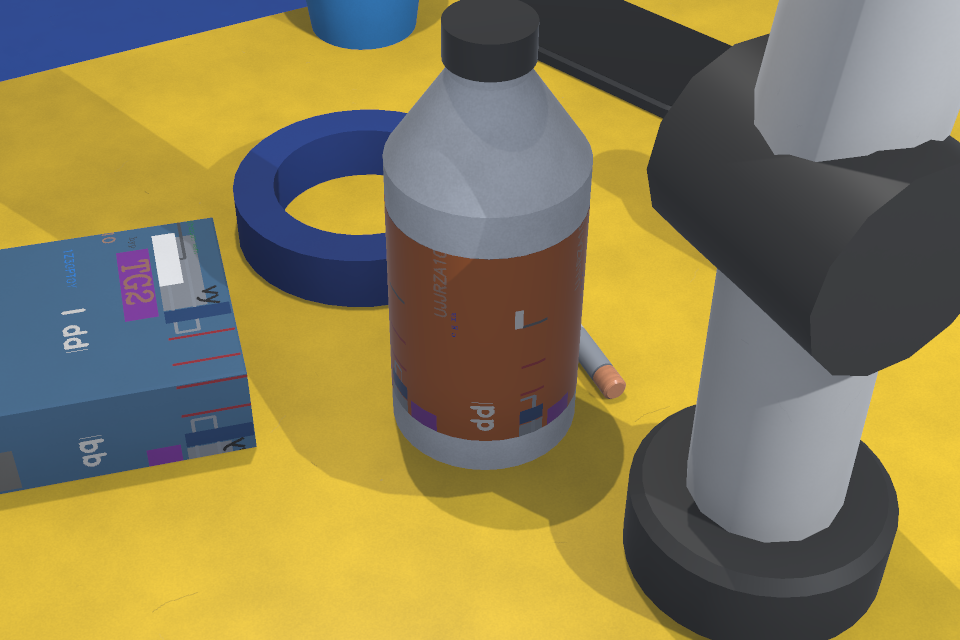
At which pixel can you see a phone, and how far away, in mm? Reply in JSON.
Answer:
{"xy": [623, 49], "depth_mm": 725}

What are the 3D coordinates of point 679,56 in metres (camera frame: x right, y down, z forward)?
(0.100, -0.132, 0.720)

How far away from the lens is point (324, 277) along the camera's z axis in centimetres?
57.7

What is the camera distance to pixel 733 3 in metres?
0.779

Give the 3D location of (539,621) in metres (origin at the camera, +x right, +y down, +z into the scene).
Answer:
(0.019, 0.098, 0.468)

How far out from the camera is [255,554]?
0.488 m

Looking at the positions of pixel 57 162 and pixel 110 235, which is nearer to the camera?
pixel 110 235

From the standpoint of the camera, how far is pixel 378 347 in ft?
1.860

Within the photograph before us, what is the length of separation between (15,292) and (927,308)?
0.326m

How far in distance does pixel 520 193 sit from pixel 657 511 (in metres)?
0.110

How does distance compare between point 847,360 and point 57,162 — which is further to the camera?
point 57,162

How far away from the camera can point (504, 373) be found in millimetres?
487

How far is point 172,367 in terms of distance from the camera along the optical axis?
50.1 cm

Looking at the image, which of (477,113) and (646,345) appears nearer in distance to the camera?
(477,113)

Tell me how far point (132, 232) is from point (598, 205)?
20.5cm

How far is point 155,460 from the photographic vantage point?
1.691 ft

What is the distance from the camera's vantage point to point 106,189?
2.115 feet

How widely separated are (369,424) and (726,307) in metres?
0.174
